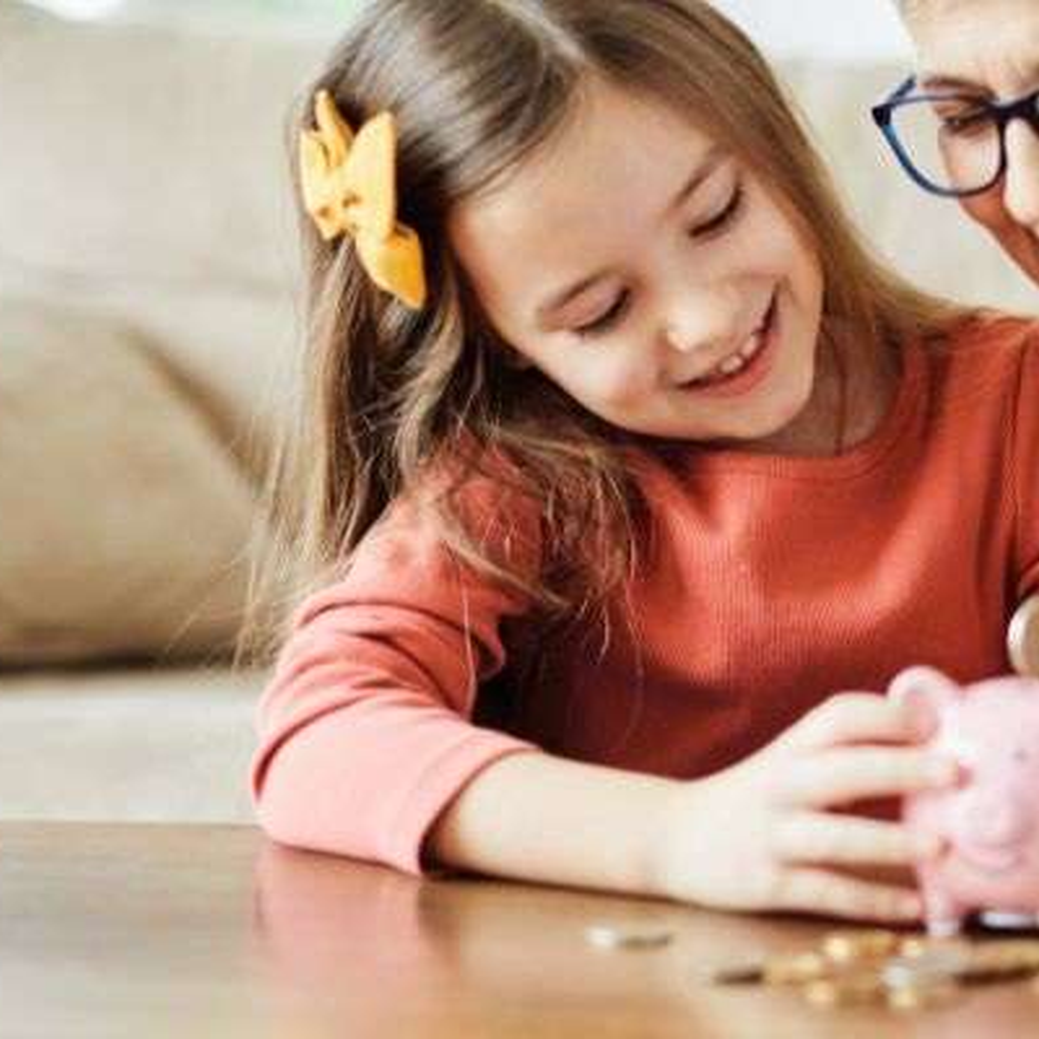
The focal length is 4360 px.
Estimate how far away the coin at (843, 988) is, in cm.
117.1
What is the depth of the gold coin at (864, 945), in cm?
122.9
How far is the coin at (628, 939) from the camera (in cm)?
125.1
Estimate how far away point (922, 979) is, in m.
1.182
